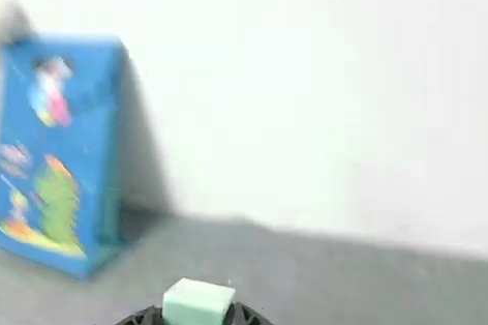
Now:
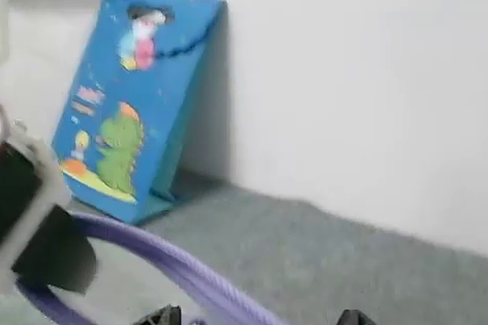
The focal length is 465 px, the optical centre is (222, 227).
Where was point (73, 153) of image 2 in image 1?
[12, 213]
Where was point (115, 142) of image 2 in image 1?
[50, 197]
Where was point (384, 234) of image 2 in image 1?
[317, 240]
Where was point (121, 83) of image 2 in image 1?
[43, 137]
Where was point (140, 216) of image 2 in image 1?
[92, 265]
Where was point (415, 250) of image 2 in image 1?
[346, 252]
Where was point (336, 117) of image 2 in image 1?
[254, 142]
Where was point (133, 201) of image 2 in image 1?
[80, 253]
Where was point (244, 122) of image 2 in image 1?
[172, 155]
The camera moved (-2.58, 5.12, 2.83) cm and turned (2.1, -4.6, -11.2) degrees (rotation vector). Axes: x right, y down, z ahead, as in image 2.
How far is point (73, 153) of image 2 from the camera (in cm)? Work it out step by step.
Same point in image 1: (12, 213)
Lens distortion: small
With the camera's turn undone = (12, 213) rotated by (-2.1, 4.6, 11.2) degrees = (60, 195)
Disparity in y = 195 - 153 = 42 px
Pixels from centre = 195 - 227 = -32 px
Depth = (focal length * move down - pixels from centre * move ahead) / disparity = (465 * 5.12 - (-32) * 2.83) / 42 = (2380.8 - (-90.56)) / 42 = 2471.36 / 42 = 58.8 cm
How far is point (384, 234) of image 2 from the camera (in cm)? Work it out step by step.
Same point in image 1: (317, 240)
Lens distortion: small
With the camera's turn undone = (317, 240) rotated by (-2.1, 4.6, 11.2) degrees = (351, 280)
Disparity in y = 280 - 234 = 46 px
Pixels from centre = 280 - 227 = 53 px
Depth = (focal length * move down - pixels from centre * move ahead) / disparity = (465 * 5.12 - 53 * 2.83) / 46 = (2380.8 - 149.99) / 46 = 2230.81 / 46 = 48.5 cm
